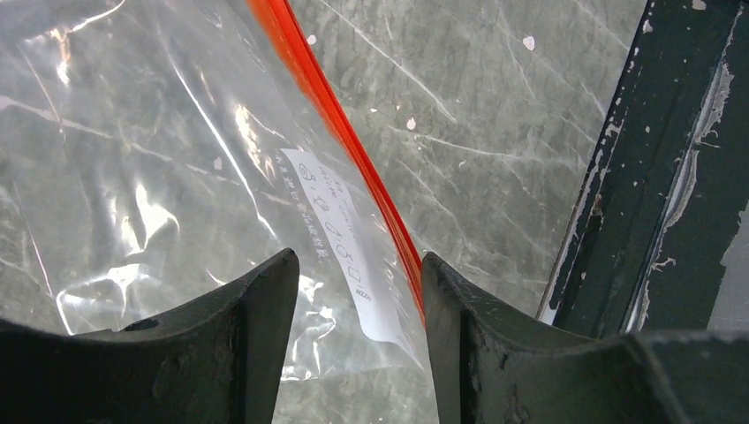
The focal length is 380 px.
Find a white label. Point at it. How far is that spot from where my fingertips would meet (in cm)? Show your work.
Where the fingertips would meet: at (357, 259), depth ≈ 14.9 cm
White label: at (323, 185), depth ≈ 27.5 cm
Ahead = object depth - fingertip depth = 27.5 - 14.9 = 12.6 cm
Right of the fingertips ≈ -3.0 cm
Down from the fingertips ≈ -3.8 cm
Distance = √(ahead² + right² + down²) = √(12.6² + (-3.0)² + (-3.8)²) = 13.5 cm
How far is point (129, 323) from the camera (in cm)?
27.1
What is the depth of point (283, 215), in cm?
27.4
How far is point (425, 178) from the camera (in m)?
0.28
